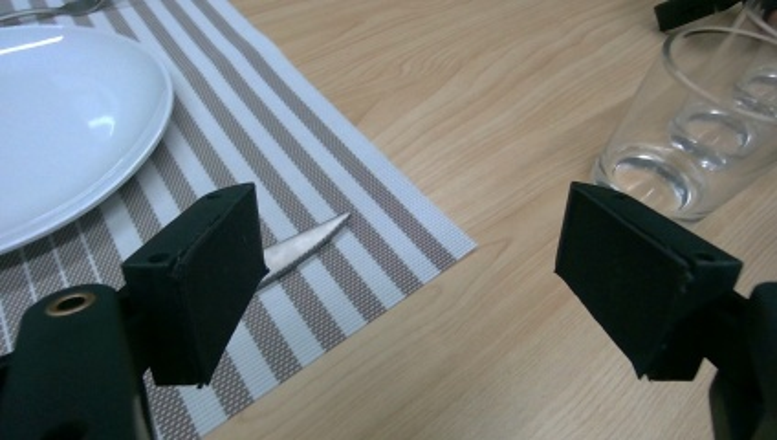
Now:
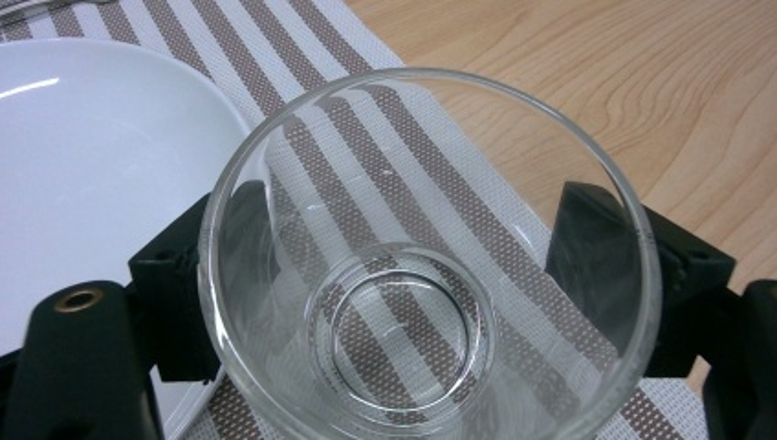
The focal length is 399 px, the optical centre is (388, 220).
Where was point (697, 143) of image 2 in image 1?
[453, 83]
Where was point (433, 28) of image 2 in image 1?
[299, 29]
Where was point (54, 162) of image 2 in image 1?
[36, 93]
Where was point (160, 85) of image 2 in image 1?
[112, 50]
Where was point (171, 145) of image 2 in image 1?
[117, 83]
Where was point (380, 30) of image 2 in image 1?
[264, 29]
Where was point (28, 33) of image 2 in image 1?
[21, 30]
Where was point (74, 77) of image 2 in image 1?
[53, 48]
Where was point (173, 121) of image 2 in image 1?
[119, 71]
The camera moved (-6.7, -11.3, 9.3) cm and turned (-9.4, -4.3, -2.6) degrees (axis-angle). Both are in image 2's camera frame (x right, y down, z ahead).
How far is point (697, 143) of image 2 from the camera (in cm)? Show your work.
Match in image 1: (453, 83)
Lens distortion: small
Without the rotation = (453, 83) rotated by (9.4, 4.3, 2.6) degrees = (499, 6)
Disparity in x = 499 - 697 = -198 px
Pixels from centre = 499 - 388 = 111 px
Depth = (focal length × move right - pixels from centre × move ahead) / disparity = (399 × (-6.7) - 111 × 9.3) / (-198) = (-2673.3 - 1032.3) / (-198) = -3705.6 / (-198) = 18.7 cm
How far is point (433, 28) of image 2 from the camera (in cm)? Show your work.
Match in image 1: (299, 29)
Lens distortion: small
Without the rotation = (299, 29) rotated by (9.4, 4.3, 2.6) degrees = (334, -59)
Disparity in x = 334 - 433 = -99 px
Pixels from centre = 334 - 388 = -54 px
Depth = (focal length × move right - pixels from centre × move ahead) / disparity = (399 × (-6.7) - (-54) × 9.3) / (-99) = (-2673.3 - (-502.2)) / (-99) = -2171.1 / (-99) = 21.9 cm
